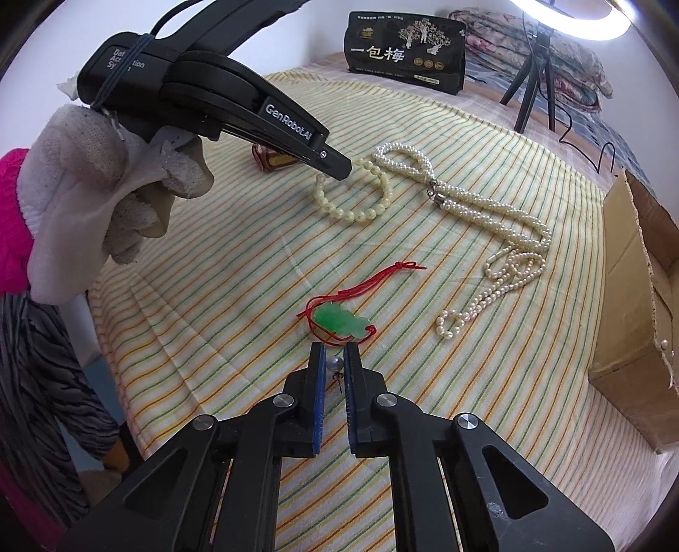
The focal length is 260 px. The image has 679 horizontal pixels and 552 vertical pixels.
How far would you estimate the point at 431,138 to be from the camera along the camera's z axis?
23.4cm

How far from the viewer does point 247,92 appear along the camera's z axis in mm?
72

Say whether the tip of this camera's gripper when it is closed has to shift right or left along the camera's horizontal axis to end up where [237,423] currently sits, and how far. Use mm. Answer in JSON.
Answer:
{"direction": "left", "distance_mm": 31}

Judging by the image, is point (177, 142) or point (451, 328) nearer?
point (177, 142)

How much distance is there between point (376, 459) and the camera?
3.94 inches

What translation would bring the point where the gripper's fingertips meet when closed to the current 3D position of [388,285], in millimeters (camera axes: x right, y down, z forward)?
(30, -35, 19)

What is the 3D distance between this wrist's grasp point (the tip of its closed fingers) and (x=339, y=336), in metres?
0.010

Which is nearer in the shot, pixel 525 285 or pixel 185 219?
pixel 525 285

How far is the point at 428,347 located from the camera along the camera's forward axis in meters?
0.127

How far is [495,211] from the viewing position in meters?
0.172

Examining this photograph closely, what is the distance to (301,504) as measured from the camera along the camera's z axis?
0.089 m

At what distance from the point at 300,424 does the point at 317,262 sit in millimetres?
106

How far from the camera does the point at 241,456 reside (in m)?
0.054

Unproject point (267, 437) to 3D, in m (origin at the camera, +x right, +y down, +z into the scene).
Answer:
(-0.019, 0.043, 0.062)

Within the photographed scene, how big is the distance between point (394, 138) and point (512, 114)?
294mm

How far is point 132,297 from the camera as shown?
0.511ft

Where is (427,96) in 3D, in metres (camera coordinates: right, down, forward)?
(0.146, -0.290, 0.313)

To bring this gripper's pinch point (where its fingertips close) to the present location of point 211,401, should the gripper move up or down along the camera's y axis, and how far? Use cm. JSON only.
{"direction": "down", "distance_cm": 2.7}

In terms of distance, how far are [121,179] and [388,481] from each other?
18.4 centimetres

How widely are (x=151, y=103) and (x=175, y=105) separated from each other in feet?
0.034

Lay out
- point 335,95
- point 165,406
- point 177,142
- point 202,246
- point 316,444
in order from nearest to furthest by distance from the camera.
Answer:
point 316,444 < point 177,142 < point 165,406 < point 202,246 < point 335,95

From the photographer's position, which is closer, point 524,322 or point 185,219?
point 524,322

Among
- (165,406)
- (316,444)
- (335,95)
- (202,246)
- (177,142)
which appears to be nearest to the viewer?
(316,444)

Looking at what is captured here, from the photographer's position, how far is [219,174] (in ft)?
0.731

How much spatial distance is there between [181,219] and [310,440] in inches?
8.11

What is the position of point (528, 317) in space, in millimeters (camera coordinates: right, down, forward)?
(119, 21, 128)
